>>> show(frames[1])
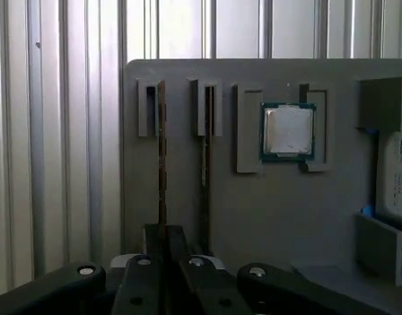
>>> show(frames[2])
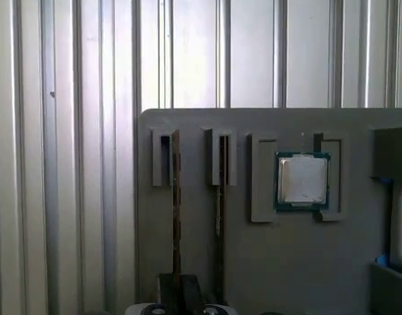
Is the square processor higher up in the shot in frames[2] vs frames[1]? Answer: no
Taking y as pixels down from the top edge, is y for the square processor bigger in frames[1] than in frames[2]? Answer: no
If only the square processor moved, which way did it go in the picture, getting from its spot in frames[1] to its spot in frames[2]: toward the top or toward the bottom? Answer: toward the bottom
